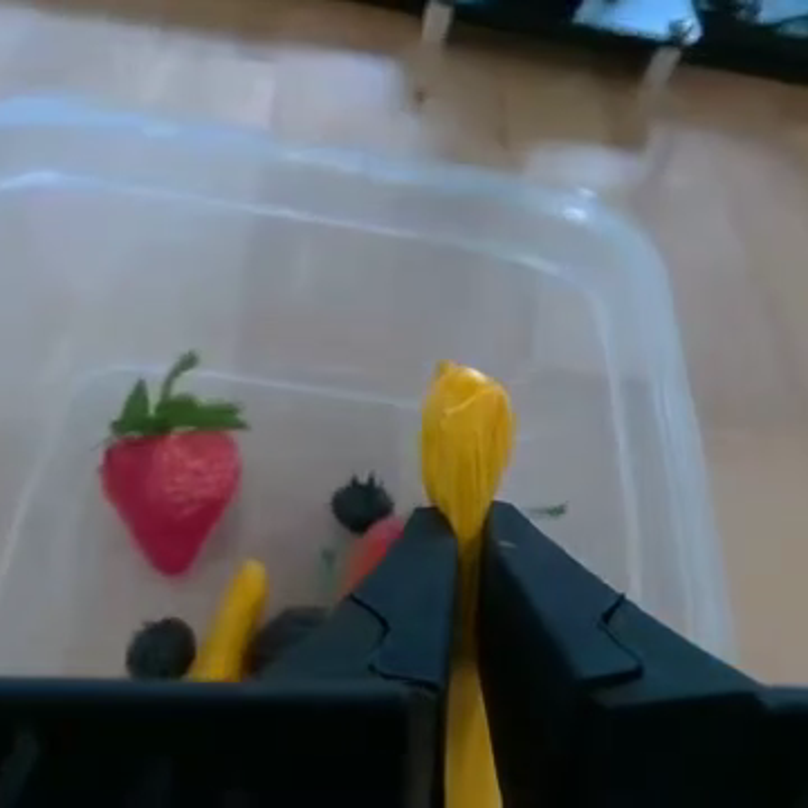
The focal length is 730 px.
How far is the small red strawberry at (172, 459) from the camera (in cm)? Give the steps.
Physical span ~ 3.3 cm
Edges: (113, 424), (233, 495)
Span in pixels = sqrt((233 - 113)**2 + (495 - 424)**2) = 139 px
Distance from the camera = focal length * physical span / span in pixels = 730 * 3.3 / 139 = 17.3 cm
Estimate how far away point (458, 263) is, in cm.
25.3
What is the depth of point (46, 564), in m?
0.173
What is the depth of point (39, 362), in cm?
20.1
